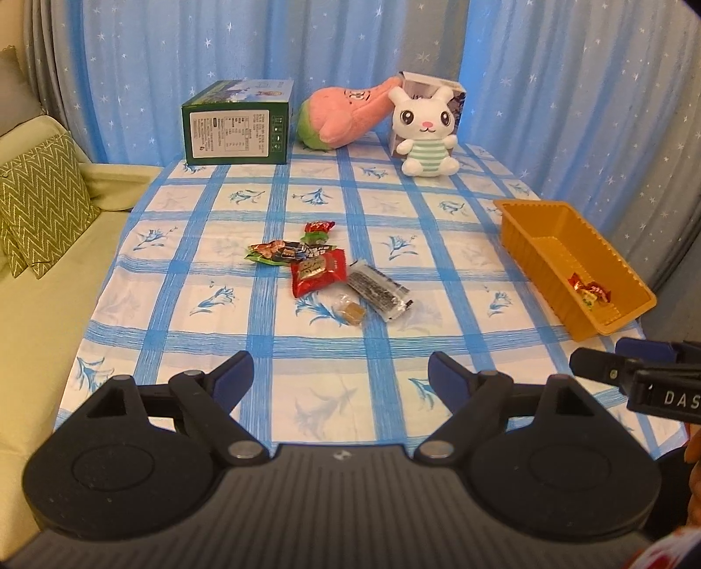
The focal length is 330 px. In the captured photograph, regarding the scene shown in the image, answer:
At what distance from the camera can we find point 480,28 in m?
0.639

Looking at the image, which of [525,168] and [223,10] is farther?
[525,168]

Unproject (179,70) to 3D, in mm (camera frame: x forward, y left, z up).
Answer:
(799, 518, 662)

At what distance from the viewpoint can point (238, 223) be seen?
455 mm

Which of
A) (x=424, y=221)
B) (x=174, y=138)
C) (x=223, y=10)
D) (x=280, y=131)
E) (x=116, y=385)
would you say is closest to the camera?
(x=116, y=385)

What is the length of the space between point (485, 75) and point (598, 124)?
0.408 meters

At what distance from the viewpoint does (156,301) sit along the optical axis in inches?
13.36

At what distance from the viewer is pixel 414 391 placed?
30.1 centimetres

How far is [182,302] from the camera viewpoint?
0.343 metres

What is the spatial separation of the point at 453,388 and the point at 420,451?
0.178 feet

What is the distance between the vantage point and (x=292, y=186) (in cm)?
54.2

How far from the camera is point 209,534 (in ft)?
0.119

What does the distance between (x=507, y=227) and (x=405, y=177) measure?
9.43 inches

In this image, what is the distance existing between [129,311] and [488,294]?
0.451m

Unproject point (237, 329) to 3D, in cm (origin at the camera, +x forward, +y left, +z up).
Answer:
(33.0, 10.9, -5.6)

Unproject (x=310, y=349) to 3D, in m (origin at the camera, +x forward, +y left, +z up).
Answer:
(0.325, 0.031, -0.073)

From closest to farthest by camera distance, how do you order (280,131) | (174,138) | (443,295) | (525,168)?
(443,295) → (280,131) → (525,168) → (174,138)

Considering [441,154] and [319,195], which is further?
[441,154]

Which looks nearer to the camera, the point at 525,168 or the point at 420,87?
the point at 420,87

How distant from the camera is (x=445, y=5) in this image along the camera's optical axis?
1.830ft

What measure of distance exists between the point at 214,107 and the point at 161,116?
640 mm

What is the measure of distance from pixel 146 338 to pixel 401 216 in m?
0.403

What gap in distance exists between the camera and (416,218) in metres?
0.511
